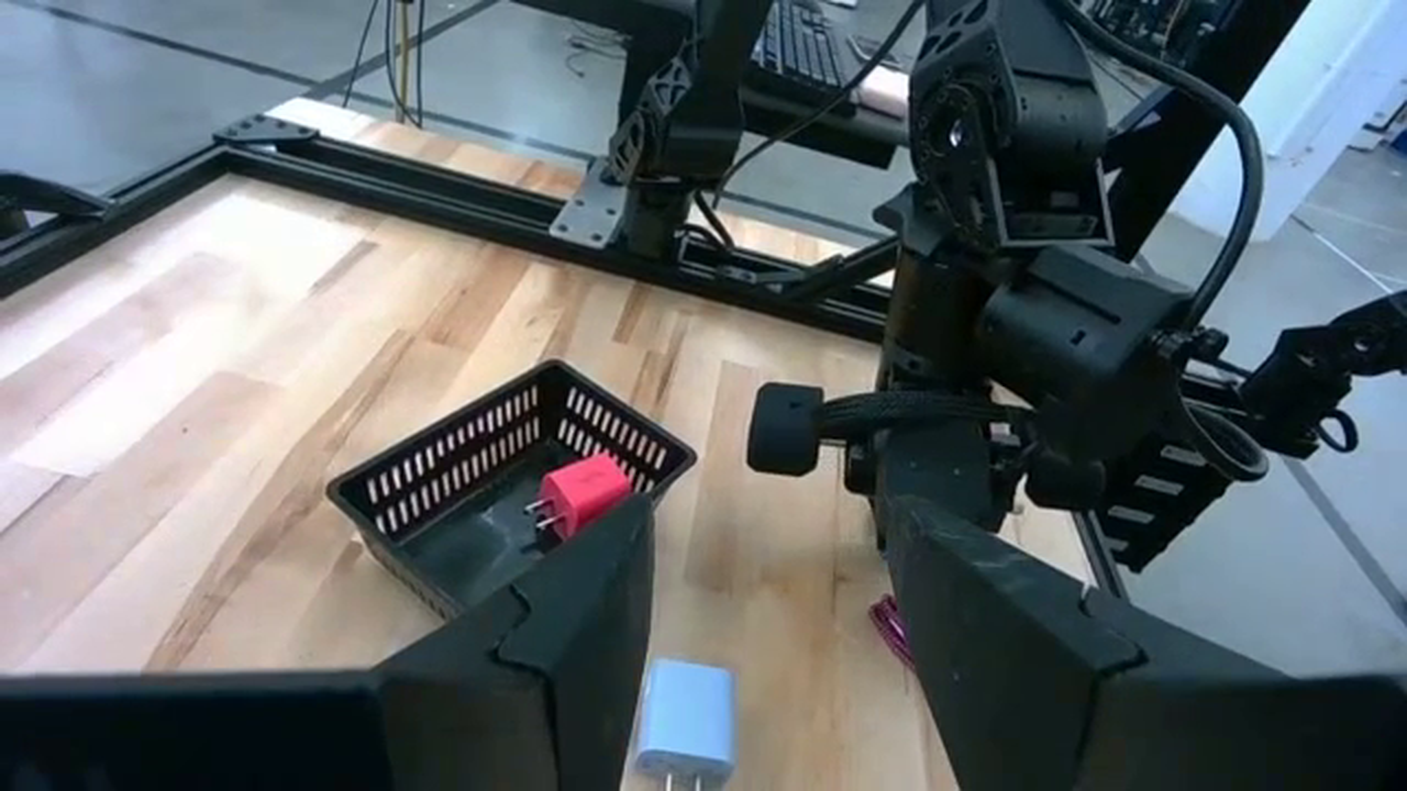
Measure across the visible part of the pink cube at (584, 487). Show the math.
Actual size ≈ 4.7 cm
Endpoints: (545, 515), (616, 466)
Size in the image = √((616 - 545)² + (515 - 466)²) = 86 px
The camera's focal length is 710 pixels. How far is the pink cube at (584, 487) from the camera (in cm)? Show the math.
Distance from the camera = focal length · actual size / size in the image = 710 · 4.7 / 86 = 38.8 cm
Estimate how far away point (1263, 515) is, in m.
2.024
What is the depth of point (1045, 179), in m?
0.303
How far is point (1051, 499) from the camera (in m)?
0.364
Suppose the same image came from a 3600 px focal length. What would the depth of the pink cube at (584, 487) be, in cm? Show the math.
Distance from the camera = focal length · actual size / size in the image = 3600 · 4.7 / 86 = 196.7 cm
